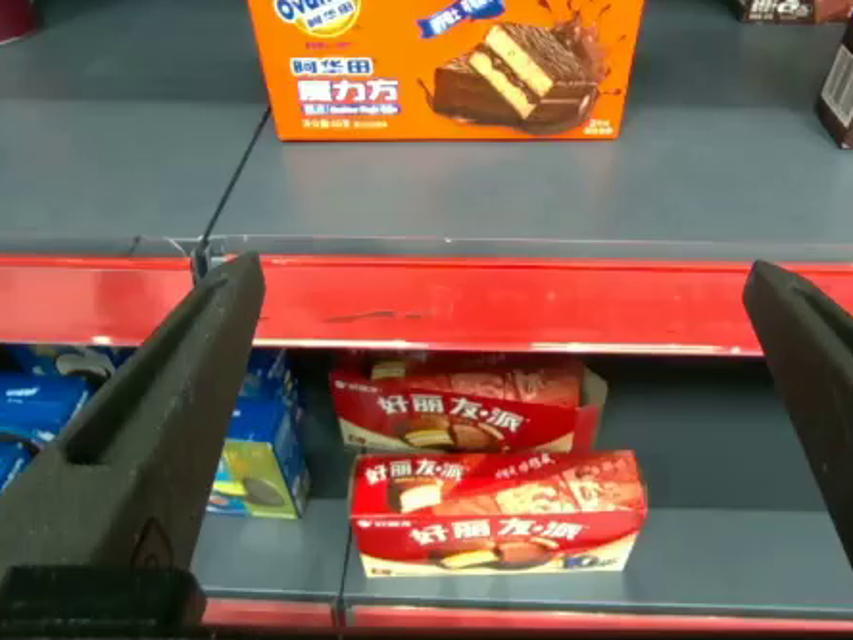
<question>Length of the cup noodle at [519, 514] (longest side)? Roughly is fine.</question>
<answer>233 mm</answer>
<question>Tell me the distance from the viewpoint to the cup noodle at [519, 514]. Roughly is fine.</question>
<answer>496 mm</answer>
